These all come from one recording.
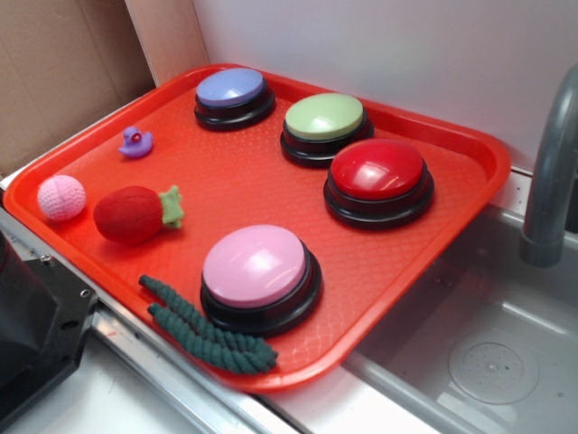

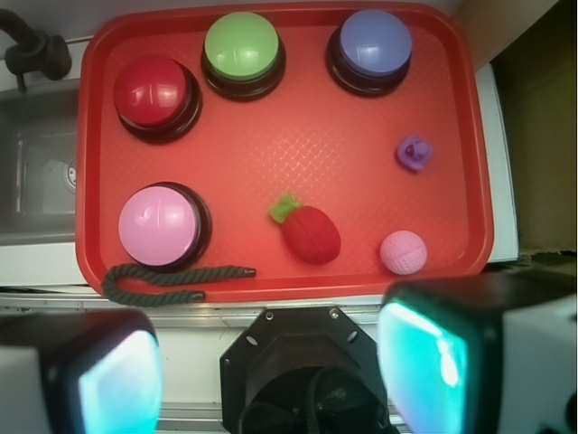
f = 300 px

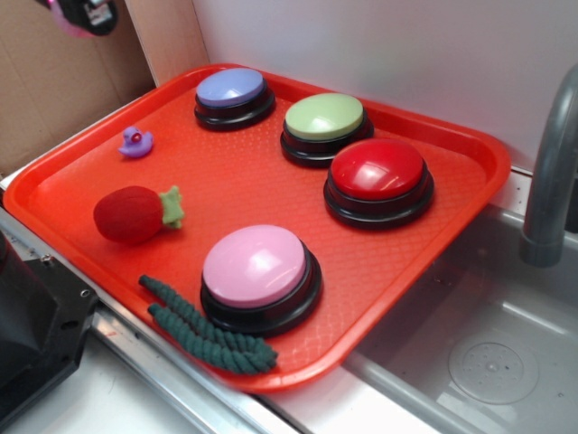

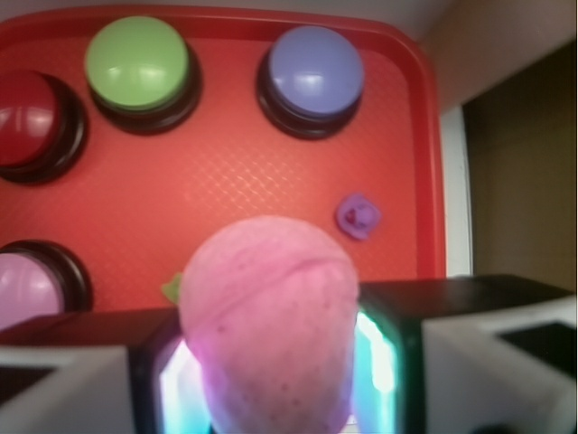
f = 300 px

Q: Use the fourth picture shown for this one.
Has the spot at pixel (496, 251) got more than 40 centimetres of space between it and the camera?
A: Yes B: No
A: B: No
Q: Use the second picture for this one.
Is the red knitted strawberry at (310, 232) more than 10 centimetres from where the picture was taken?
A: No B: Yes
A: B: Yes
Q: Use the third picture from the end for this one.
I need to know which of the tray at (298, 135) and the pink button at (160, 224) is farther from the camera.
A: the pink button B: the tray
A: B: the tray
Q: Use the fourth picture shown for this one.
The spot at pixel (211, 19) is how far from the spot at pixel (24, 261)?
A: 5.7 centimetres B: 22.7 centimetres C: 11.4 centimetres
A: B: 22.7 centimetres
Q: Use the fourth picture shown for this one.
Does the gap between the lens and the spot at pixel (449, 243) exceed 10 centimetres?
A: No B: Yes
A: B: Yes
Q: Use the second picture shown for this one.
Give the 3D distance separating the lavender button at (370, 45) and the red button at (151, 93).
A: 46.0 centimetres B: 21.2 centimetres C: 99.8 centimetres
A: B: 21.2 centimetres
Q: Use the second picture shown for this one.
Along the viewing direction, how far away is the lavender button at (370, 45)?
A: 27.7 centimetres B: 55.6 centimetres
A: A: 27.7 centimetres
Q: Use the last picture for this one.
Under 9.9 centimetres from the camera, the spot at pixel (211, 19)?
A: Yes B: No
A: B: No
